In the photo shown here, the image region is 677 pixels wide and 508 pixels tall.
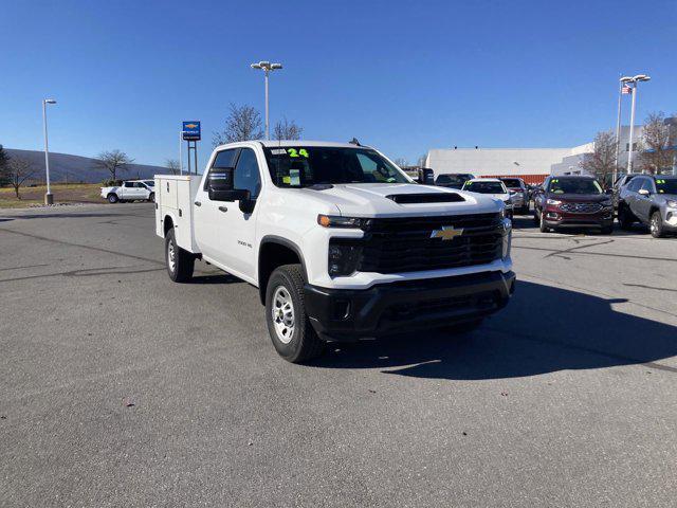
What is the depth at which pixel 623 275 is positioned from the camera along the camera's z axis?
8.93m

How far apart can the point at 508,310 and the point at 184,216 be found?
4426mm

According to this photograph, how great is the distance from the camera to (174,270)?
27.8 ft

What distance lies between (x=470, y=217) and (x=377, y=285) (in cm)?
105

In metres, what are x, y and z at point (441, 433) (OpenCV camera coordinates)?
(0.67, 1.16, 3.57)

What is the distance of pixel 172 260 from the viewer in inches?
336

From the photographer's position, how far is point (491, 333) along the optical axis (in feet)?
18.8

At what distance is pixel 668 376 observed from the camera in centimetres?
452

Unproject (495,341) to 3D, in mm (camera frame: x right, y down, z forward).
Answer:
(1565, 870, 5480)

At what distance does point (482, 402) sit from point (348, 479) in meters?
1.41

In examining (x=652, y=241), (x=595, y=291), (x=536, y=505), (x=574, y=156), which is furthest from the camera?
(x=574, y=156)

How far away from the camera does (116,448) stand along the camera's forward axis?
3391 mm

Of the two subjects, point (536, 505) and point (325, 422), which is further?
point (325, 422)

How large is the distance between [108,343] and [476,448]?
379 centimetres

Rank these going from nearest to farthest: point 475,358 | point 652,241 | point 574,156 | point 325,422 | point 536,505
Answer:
point 536,505 → point 325,422 → point 475,358 → point 652,241 → point 574,156

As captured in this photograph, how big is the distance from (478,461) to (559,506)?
52 cm

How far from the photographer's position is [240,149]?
636 cm

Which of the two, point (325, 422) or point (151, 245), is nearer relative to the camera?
point (325, 422)

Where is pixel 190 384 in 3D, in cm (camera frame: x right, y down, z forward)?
(-119, 105, 442)

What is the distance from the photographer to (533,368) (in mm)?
4707

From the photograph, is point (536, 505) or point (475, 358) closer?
point (536, 505)

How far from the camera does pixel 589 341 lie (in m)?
5.45

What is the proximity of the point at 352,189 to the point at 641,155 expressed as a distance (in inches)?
1636
